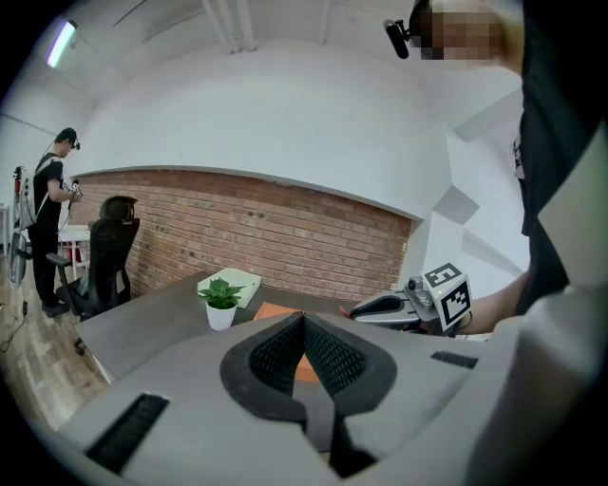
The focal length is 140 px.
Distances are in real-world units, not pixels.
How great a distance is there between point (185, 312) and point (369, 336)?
0.651 meters

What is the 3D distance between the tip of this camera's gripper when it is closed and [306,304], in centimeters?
74.5

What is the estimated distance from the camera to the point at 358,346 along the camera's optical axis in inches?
2.24

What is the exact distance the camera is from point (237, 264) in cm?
90.4

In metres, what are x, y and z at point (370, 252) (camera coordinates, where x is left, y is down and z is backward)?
(-0.460, 0.071, -0.954)

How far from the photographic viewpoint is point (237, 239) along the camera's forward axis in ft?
2.944

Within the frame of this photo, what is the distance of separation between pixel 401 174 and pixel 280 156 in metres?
0.775

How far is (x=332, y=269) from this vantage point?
943mm

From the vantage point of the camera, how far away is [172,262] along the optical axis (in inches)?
34.35

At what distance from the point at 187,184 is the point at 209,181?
198 millimetres

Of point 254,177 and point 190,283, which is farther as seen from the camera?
point 254,177

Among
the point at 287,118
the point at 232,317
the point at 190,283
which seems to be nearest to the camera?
the point at 232,317

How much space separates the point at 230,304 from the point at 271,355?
0.462 meters

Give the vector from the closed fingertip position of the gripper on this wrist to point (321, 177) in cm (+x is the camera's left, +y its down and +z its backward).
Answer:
(-8.9, -42.3, -66.0)

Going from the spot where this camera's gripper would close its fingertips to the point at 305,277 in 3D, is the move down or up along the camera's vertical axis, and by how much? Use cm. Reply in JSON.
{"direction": "down", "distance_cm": 17.7}

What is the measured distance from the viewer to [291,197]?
0.905m

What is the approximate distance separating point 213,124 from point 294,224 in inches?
35.48

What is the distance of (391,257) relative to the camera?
96.8 centimetres

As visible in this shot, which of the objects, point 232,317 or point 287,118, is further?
point 287,118

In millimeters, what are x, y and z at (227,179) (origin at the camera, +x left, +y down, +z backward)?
(528, -435, -873)

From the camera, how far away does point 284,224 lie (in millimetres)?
911

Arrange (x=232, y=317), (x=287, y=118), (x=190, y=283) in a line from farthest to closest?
(x=287, y=118)
(x=190, y=283)
(x=232, y=317)

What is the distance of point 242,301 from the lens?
0.595 metres

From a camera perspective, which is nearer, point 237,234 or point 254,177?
point 254,177

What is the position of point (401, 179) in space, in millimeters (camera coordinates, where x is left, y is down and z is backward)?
(-631, -412, -789)

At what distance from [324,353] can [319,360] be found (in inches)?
0.40

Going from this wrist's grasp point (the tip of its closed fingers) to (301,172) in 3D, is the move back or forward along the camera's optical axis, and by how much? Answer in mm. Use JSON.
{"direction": "forward", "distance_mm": 652}
